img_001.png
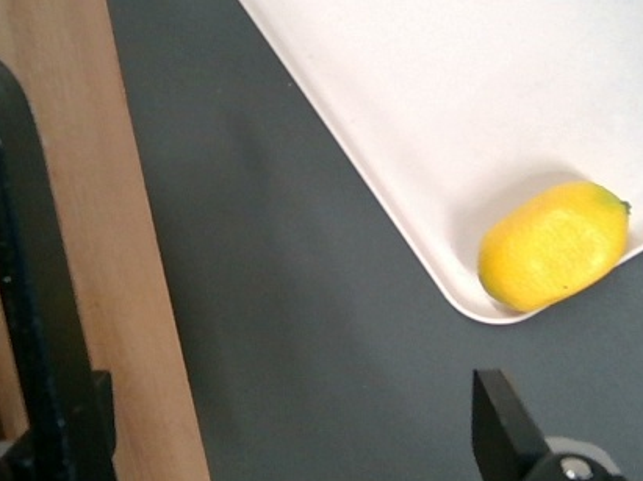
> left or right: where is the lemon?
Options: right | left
right
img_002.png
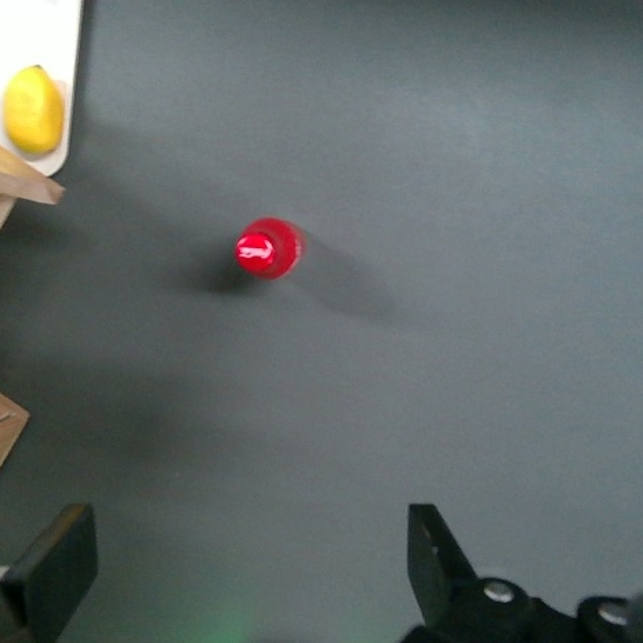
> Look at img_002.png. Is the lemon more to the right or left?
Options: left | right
left
